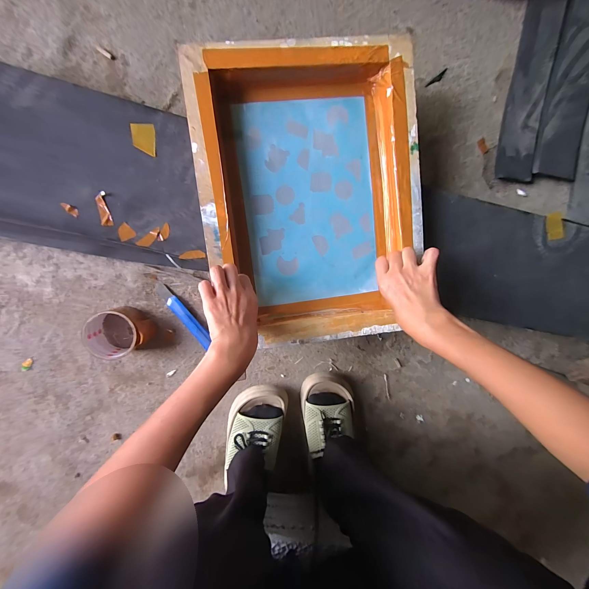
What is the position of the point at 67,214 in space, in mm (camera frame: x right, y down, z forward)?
(-325, -114, 363)

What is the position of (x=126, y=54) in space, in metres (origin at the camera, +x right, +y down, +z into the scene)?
(-0.271, -0.387, 0.408)

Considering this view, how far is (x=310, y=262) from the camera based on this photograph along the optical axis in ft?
1.33

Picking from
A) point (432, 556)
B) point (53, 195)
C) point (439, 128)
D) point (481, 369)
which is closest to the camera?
point (432, 556)

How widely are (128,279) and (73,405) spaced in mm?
259

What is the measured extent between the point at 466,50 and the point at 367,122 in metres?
0.26

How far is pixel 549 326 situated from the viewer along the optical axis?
0.46 meters

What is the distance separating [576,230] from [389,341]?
1.174 ft

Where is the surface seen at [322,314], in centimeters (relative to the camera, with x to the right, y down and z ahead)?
(4.6, 3.2, 41.4)

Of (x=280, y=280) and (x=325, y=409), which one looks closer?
(x=280, y=280)

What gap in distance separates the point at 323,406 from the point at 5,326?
1.898ft

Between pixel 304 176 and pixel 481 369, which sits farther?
pixel 304 176

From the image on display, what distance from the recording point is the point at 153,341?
0.48m

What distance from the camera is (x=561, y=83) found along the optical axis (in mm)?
454

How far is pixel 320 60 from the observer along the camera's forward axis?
1.138 ft

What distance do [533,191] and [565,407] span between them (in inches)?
18.29

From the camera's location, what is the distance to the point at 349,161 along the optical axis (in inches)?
15.55

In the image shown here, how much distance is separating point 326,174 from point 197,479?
0.63 m

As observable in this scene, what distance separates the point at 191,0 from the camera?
16.08 inches

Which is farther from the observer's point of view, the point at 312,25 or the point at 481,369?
the point at 312,25

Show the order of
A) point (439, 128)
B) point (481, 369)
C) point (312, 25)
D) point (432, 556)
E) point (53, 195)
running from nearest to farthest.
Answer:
point (432, 556), point (481, 369), point (53, 195), point (312, 25), point (439, 128)

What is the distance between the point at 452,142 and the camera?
0.48 metres

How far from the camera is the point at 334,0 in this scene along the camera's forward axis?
1.401 feet
